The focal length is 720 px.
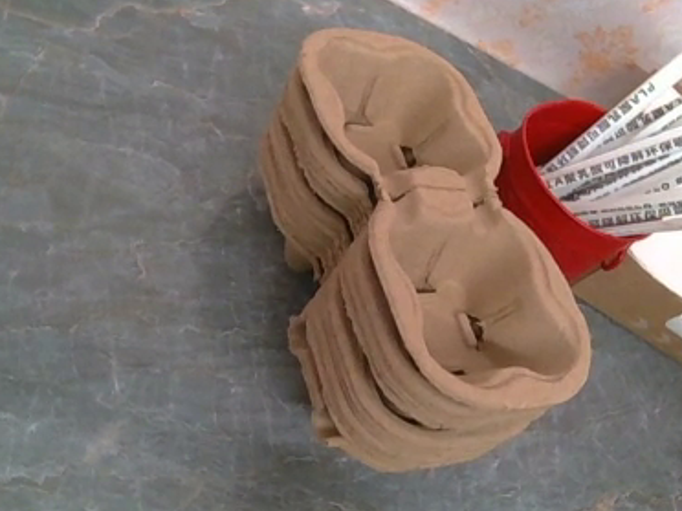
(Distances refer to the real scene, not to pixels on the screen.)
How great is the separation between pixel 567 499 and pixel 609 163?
203 millimetres

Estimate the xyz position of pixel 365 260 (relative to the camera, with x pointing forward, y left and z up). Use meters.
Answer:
(0.310, -0.011, -0.003)

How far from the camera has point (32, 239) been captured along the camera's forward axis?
0.373m

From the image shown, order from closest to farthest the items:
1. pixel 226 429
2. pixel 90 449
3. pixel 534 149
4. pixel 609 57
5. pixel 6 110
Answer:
pixel 90 449 < pixel 226 429 < pixel 6 110 < pixel 534 149 < pixel 609 57

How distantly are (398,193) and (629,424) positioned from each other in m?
0.265

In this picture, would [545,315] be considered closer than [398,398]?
No

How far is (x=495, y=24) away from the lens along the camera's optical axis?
610mm

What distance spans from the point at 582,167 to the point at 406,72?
11.6 centimetres

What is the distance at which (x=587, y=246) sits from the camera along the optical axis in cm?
39.1

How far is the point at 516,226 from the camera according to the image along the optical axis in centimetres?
35.4

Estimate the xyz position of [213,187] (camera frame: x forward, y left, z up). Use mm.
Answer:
(433, 76, 40)

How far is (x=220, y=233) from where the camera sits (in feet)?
1.378

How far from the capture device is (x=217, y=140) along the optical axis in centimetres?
45.0

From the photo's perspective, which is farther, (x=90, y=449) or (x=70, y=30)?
(x=70, y=30)

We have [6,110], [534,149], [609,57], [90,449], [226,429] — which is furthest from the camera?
[609,57]

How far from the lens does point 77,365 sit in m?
0.351

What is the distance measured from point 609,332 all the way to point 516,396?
0.842ft

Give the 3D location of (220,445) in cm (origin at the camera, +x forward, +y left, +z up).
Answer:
(36.1, 6.1, -9.7)

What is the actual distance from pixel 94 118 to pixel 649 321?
1.281 ft

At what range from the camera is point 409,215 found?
0.331 m

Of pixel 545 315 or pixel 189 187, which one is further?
pixel 189 187

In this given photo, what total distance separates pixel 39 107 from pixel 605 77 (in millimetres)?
462

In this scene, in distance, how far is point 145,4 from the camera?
0.478 metres
